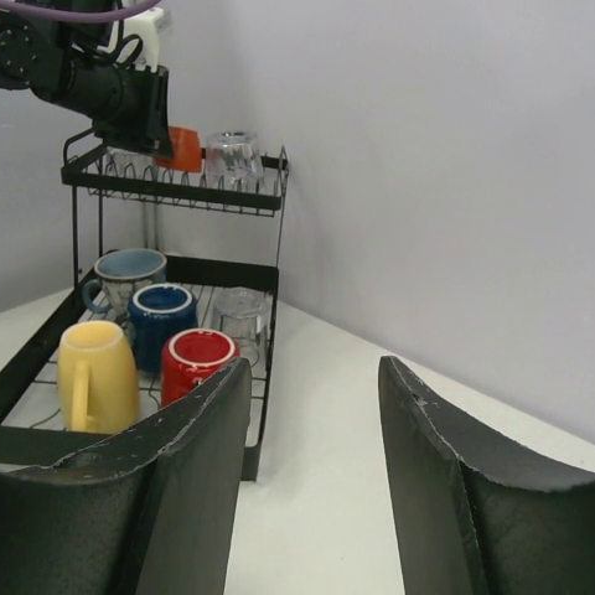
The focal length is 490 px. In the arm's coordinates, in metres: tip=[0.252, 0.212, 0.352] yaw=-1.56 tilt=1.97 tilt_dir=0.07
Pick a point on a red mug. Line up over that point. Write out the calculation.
Red mug: at (195, 353)
Where the gripper would land: below the picture
Gap right in the picture ≈ -0.107 m
Gap up in the picture ≈ 0.315 m
Picture right, in the arm's axes = (cos(yaw), sin(yaw)) = (cos(-1.56), sin(-1.56)) = (0.011, -1.000)
Picture up, in the arm's axes = (-sin(yaw), cos(yaw)) = (1.000, 0.011)
Move = gap right × picture right + gap up × picture up = -0.107 × (0.011, -1.000) + 0.315 × (1.000, 0.011) = (0.314, 0.110) m
Target = tip + move = (0.252, 0.212) + (0.314, 0.110) = (0.566, 0.322) m
Distance to move = √(0.314² + 0.110²) = 0.333 m
Lined up already (within 0.02 m)? 0.333 ≥ 0.02, so no
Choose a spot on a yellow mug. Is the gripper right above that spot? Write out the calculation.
Yellow mug: at (98, 378)
Where the gripper would land: below the picture
Gap right in the picture ≈ -0.191 m
Gap up in the picture ≈ 0.269 m
Picture right, in the arm's axes = (cos(yaw), sin(yaw)) = (cos(-1.56), sin(-1.56)) = (0.011, -1.000)
Picture up, in the arm's axes = (-sin(yaw), cos(yaw)) = (1.000, 0.011)
Move = gap right × picture right + gap up × picture up = -0.191 × (0.011, -1.000) + 0.269 × (1.000, 0.011) = (0.267, 0.194) m
Target = tip + move = (0.252, 0.212) + (0.267, 0.194) = (0.519, 0.406) m
Distance to move = √(0.267² + 0.194²) = 0.330 m
Lined up (within 0.02 m)? 0.330 ≥ 0.02, so no
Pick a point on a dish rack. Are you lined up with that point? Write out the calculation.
Dish rack: at (26, 436)
Where the gripper would land: below the picture
Gap right in the picture ≈ -0.243 m
Gap up in the picture ≈ 0.225 m
Picture right, in the arm's axes = (cos(yaw), sin(yaw)) = (cos(-1.56), sin(-1.56)) = (0.011, -1.000)
Picture up, in the arm's axes = (-sin(yaw), cos(yaw)) = (1.000, 0.011)
Move = gap right × picture right + gap up × picture up = -0.243 × (0.011, -1.000) + 0.225 × (1.000, 0.011) = (0.222, 0.245) m
Target = tip + move = (0.252, 0.212) + (0.222, 0.245) = (0.474, 0.457) m
Distance to move = √(0.222² + 0.245²) = 0.331 m
Lined up (within 0.02 m)? 0.331 ≥ 0.02, so no
